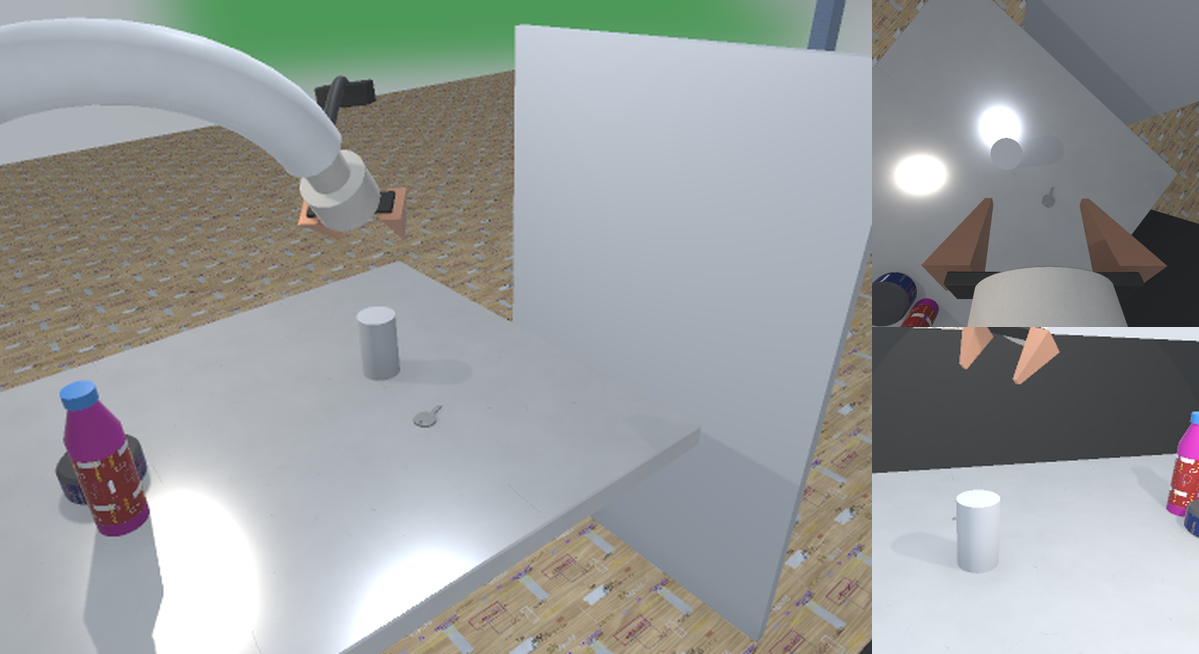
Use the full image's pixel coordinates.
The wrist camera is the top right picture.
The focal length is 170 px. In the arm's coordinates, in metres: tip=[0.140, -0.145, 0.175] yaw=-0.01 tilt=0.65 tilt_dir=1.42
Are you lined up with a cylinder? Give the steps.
Cylinder: at (1006, 153)
Where the gripper would land if lowered straight down: (1018, 179)
Offset right in the picture ≈ -0.024 m
Offset up in the picture ≈ 0.048 m
Picture right, in the arm's axes = (cos(yaw), sin(yaw)) = (cos(-0.01), sin(-0.01)) = (1.000, -0.010)
Picture up, in the arm's axes = (-sin(yaw), cos(yaw)) = (0.010, 1.000)
Move = offset right × picture right + offset up × picture up = -0.024 × (1.000, -0.010) + 0.048 × (0.010, 1.000) = (-0.024, 0.048) m
Goal = tip + move = (0.140, -0.145) + (-0.024, 0.048) = (0.116, -0.097) m
Length of the move = √((-0.024)² + 0.048²) = 0.054 m
Lined up (within 0.02 m)? 0.054 ≥ 0.02, so no
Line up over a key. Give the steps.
Key: at (1049, 199)
Where the gripper would land if lowered straight down: (1018, 179)
Offset right in the picture ≈ 0.065 m
Offset up in the picture ≈ -0.041 m
Picture right, in the arm's axes = (cos(yaw), sin(yaw)) = (cos(-0.01), sin(-0.01)) = (1.000, -0.010)
Picture up, in the arm's axes = (-sin(yaw), cos(yaw)) = (0.010, 1.000)
Move = offset right × picture right + offset up × picture up = 0.065 × (1.000, -0.010) + (-0.041) × (0.010, 1.000) = (0.065, -0.042) m
Goal = tip + move = (0.140, -0.145) + (0.065, -0.042) = (0.205, -0.187) m
Length of the move = √(0.065² + (-0.042)²) = 0.077 m
Lined up before the move (within 0.02 m)? 0.077 ≥ 0.02, so no
